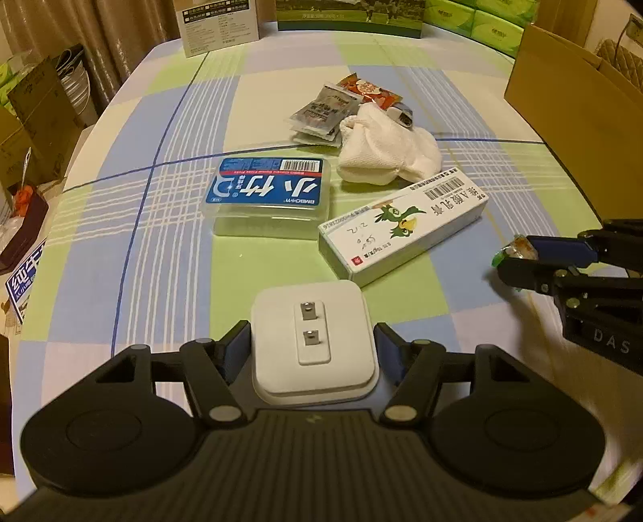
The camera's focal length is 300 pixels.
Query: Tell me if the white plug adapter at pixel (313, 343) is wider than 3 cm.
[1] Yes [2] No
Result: 1
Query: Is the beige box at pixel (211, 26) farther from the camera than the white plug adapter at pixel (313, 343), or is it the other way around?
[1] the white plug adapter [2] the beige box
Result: 2
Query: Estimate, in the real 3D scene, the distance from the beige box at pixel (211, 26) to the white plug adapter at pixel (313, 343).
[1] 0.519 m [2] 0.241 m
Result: 1
